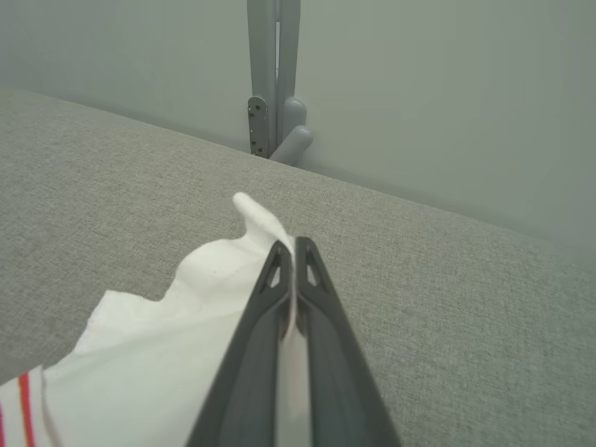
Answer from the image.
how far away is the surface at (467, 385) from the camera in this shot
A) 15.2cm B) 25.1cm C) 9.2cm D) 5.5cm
A
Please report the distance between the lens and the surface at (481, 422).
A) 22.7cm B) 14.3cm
B
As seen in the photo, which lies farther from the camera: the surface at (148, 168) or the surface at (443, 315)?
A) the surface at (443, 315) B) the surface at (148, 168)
B
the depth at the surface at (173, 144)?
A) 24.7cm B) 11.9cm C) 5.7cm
A
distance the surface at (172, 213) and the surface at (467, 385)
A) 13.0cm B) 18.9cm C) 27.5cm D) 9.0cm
B
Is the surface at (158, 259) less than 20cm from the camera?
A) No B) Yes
B
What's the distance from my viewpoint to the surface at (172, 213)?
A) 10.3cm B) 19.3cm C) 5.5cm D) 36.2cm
B
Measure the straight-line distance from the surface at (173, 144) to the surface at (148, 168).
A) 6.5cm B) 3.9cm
B
